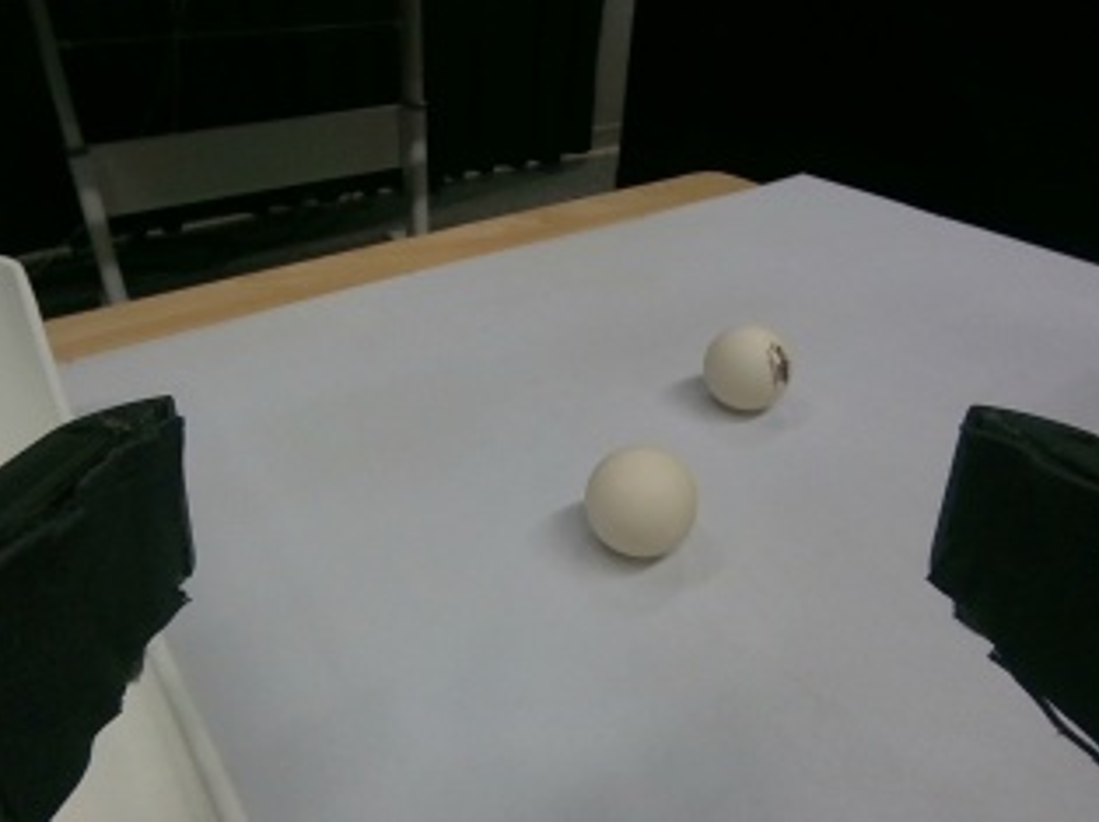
1. Can I get the width of the white ball at pixel (642, 484)?
3.8 centimetres wide.
